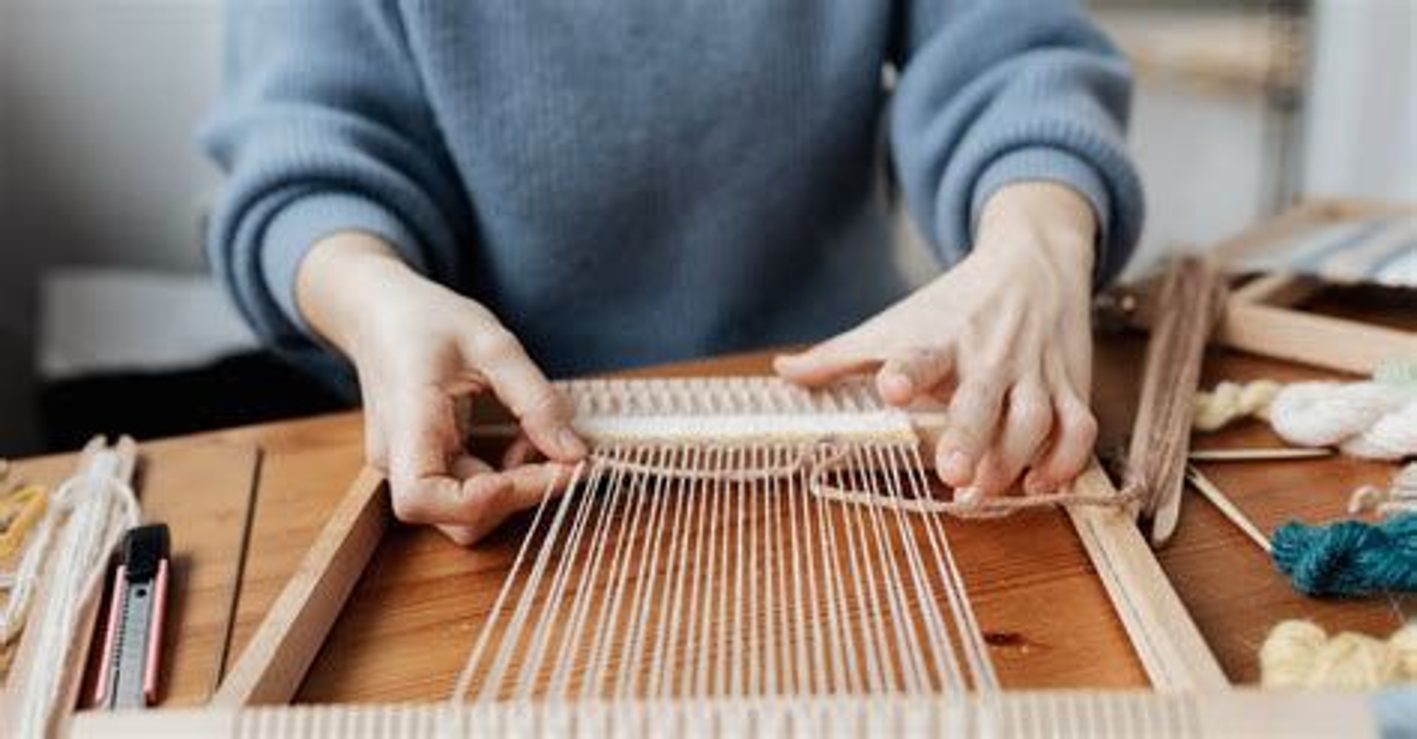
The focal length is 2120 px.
the red handled tool width (real) - 2 centimeters
the wooden weaving stick at (1173, 390) est. width - 3 centimeters
nearer of the wooden weaving stick at (1173, 390) and the red handled tool - The red handled tool
breadth of the ribbed sweater cuff at (318, 228) - 8 centimeters
